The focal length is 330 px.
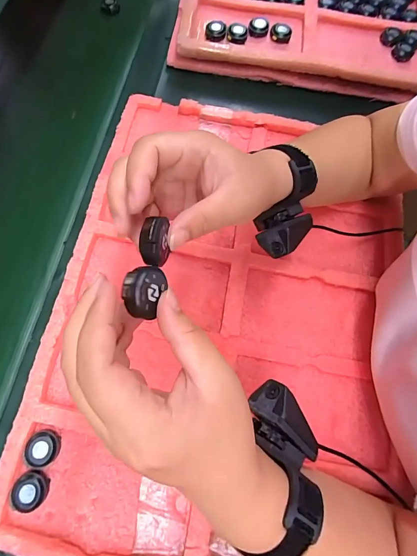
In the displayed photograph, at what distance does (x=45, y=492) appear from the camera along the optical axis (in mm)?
316

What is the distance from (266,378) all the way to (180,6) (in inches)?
21.69

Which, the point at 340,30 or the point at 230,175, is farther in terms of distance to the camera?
the point at 340,30

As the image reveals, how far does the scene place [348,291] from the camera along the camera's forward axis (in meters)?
0.40

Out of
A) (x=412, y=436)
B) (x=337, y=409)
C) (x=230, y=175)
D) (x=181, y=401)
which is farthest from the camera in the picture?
(x=337, y=409)

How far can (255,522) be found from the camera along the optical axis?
0.671 ft

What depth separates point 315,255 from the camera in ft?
1.30

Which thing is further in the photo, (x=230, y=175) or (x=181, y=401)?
(x=230, y=175)

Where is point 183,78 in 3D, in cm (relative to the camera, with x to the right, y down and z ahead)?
(-3.9, -30.5, 46.7)

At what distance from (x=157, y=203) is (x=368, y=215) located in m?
0.30

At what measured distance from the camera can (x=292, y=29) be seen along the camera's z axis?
0.45 metres

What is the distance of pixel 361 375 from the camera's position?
1.219 ft

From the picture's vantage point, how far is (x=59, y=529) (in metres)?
0.31

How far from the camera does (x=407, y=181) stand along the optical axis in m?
0.34

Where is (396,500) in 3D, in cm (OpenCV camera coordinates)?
(16.7, 19.6, 33.1)

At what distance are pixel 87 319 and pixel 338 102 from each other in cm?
51.2

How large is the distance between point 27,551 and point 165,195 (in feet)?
1.04

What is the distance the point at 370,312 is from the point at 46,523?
1.247 ft

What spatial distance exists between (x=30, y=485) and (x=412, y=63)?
27.30 inches

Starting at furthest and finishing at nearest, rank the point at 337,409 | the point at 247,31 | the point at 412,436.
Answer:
the point at 247,31 → the point at 337,409 → the point at 412,436

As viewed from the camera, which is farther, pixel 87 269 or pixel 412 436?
pixel 87 269

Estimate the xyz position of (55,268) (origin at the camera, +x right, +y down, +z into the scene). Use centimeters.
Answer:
(-18.5, -1.4, 38.9)

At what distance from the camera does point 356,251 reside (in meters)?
0.41
